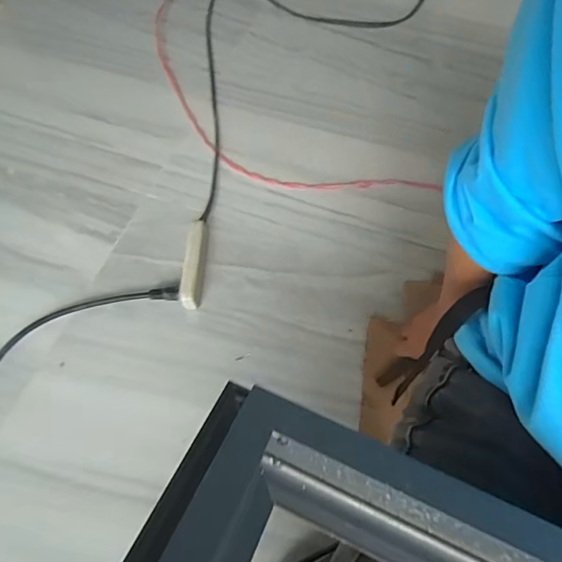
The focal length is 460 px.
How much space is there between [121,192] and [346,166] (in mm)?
413

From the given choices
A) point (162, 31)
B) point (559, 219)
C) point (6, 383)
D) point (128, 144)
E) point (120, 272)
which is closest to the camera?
point (559, 219)

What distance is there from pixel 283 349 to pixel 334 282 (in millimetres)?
144

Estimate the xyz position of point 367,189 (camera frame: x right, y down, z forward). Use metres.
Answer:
(0.156, -0.164, 0.827)

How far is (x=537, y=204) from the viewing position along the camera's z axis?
0.267m

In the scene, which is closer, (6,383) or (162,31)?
(6,383)

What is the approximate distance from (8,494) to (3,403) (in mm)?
121

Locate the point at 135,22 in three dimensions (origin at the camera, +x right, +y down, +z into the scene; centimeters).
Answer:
(-33.6, -59.9, 106.5)

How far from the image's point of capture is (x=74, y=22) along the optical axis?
1068 mm

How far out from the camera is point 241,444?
20.3cm

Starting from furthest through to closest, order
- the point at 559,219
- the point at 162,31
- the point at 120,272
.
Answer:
the point at 162,31 → the point at 120,272 → the point at 559,219

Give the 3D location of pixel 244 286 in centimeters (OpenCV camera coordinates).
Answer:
(-5.8, 0.8, 73.9)

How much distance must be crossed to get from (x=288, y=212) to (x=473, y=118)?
1.376 feet

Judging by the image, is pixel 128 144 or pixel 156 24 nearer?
pixel 128 144

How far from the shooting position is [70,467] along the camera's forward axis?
0.617 metres

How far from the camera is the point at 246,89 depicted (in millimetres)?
954

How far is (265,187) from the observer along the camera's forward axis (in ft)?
2.744

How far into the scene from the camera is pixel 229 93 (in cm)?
94.8

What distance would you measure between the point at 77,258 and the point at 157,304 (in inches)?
6.88

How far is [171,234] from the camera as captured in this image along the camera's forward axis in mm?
785

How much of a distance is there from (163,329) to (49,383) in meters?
0.176

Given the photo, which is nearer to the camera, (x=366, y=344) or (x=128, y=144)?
(x=366, y=344)

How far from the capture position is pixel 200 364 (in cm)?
68.0
